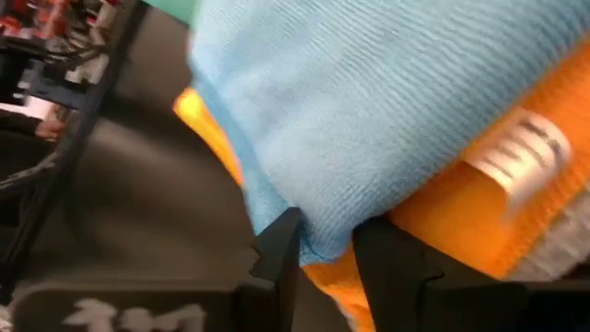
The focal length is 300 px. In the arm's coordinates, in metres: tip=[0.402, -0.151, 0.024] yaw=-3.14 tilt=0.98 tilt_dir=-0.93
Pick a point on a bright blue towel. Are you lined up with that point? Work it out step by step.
Bright blue towel: pixel (353, 88)
Going straight down, the gripper lands at: (324, 218)
Offset right in the picture ≈ 0.024 m
Offset up in the picture ≈ 0.036 m
Picture right, in the arm's axes = (cos(yaw), sin(yaw)) = (cos(-3.14), sin(-3.14)) = (-1.000, -0.002)
Picture up, in the arm's axes = (-sin(yaw), cos(yaw)) = (0.002, -1.000)
Move = offset right × picture right + offset up × picture up = 0.024 × (-1.000, -0.002) + 0.036 × (0.002, -1.000) = (-0.024, -0.036) m
New position = tip + move = (0.402, -0.151) + (-0.024, -0.036) = (0.378, -0.187) m
Length of the move = √((-0.024)² + (-0.036)²) = 0.043 m
Lined up (within 0.02 m)? 0.043 ≥ 0.02, so no
